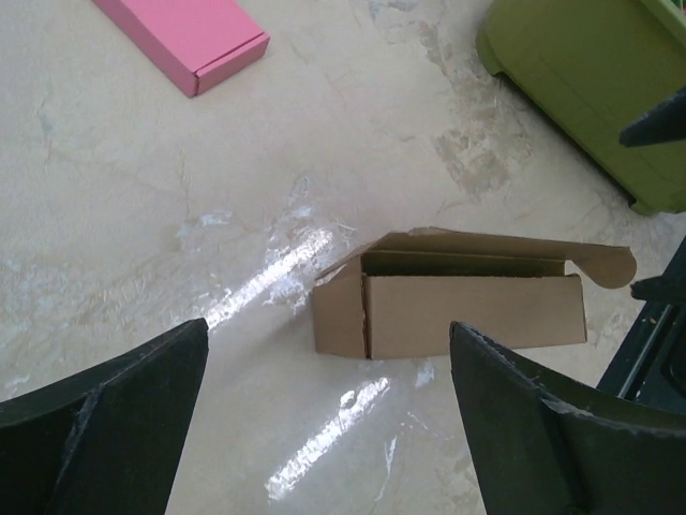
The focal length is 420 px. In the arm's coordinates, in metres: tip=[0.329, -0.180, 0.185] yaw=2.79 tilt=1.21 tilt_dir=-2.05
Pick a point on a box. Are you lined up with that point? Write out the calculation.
Box: pixel (387, 303)
Spot straight below the gripper: (259, 370)
Gap right in the picture: about 0.059 m
Gap up in the picture: about 0.032 m
Picture right, in the arm's axes = (cos(yaw), sin(yaw)) = (cos(2.79), sin(2.79)) = (-0.939, 0.344)
Picture up, in the arm's axes = (-sin(yaw), cos(yaw)) = (-0.344, -0.939)
Move = gap right * picture right + gap up * picture up = 0.059 * (-0.939, 0.344) + 0.032 * (-0.344, -0.939) = (-0.066, -0.010) m
New position = tip + move = (0.329, -0.180) + (-0.066, -0.010) = (0.263, -0.190) m
Distance to move = sqrt((-0.066)^2 + (-0.010)^2) = 0.067 m
Lined up (within 0.02 m)? 0.067 >= 0.02, so no
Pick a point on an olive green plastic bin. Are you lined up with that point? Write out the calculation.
Olive green plastic bin: pixel (596, 61)
Spot straight below the gripper: (259, 370)
Gap right in the picture: about 0.292 m
Gap up in the picture: about 0.296 m
Picture right, in the arm's axes = (cos(yaw), sin(yaw)) = (cos(2.79), sin(2.79)) = (-0.939, 0.344)
Picture up, in the arm's axes = (-sin(yaw), cos(yaw)) = (-0.344, -0.939)
Move = gap right * picture right + gap up * picture up = 0.292 * (-0.939, 0.344) + 0.296 * (-0.344, -0.939) = (-0.376, -0.177) m
New position = tip + move = (0.329, -0.180) + (-0.376, -0.177) = (-0.047, -0.357) m
Distance to move = sqrt((-0.376)^2 + (-0.177)^2) = 0.416 m
Lined up (within 0.02 m)? 0.416 >= 0.02, so no
